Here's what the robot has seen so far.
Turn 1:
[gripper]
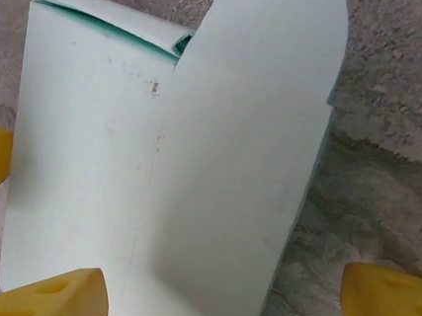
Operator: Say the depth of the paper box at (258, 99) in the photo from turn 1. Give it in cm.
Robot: 9.0
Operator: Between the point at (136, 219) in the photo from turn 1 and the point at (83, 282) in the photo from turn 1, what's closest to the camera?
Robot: point at (83, 282) in the photo from turn 1
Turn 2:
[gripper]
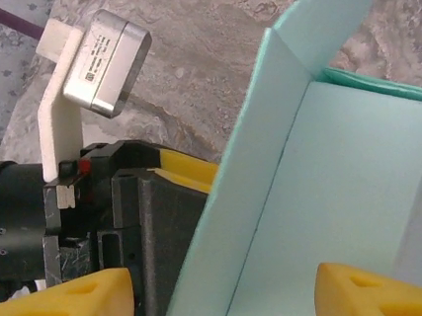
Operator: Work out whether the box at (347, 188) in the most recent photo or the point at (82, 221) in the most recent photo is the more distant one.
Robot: point at (82, 221) in the most recent photo
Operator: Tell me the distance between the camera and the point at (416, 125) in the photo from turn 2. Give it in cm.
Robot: 10.0
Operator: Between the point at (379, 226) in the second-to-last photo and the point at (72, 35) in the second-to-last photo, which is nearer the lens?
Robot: point at (379, 226) in the second-to-last photo
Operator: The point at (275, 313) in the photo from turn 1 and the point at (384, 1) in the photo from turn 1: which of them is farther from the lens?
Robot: point at (275, 313) in the photo from turn 1
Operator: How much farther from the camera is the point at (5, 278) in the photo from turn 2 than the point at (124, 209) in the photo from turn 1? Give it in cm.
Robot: 5.5
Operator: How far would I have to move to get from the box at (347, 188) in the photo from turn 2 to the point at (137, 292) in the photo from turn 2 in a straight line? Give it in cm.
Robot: 9.4
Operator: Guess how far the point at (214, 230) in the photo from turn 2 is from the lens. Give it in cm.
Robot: 10.6
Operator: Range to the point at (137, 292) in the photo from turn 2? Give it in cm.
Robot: 15.5
